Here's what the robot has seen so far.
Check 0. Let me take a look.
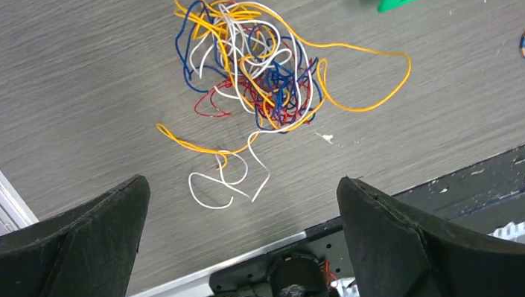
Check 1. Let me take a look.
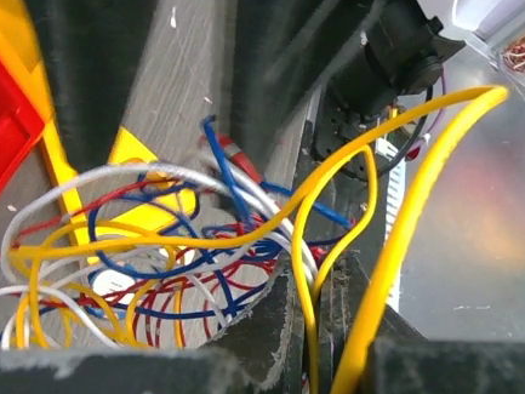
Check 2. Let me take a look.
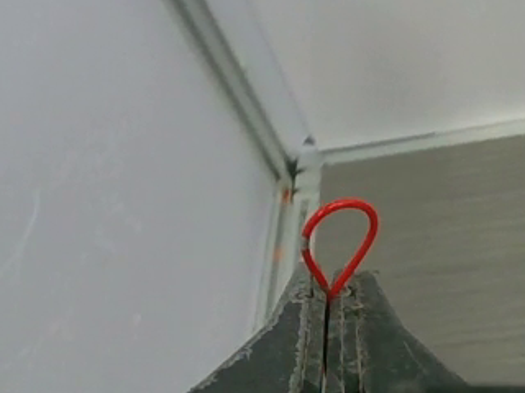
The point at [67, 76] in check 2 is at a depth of 53.0 cm.
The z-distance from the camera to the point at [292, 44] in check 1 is 13.6 cm.
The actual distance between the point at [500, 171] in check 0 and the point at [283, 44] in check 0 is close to 30.1 cm.
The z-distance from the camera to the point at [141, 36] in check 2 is 63.1 cm.
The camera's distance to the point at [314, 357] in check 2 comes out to 9.2 cm.
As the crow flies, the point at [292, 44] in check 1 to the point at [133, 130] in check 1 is 30.7 cm.
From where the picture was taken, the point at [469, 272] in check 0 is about 6.3 cm away.
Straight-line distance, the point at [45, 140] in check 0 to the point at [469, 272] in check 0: 35.4 cm.
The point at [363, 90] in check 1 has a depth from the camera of 51.8 cm.
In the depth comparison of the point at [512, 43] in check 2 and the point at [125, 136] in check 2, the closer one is the point at [125, 136] in check 2.
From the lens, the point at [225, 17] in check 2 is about 72.1 cm away.
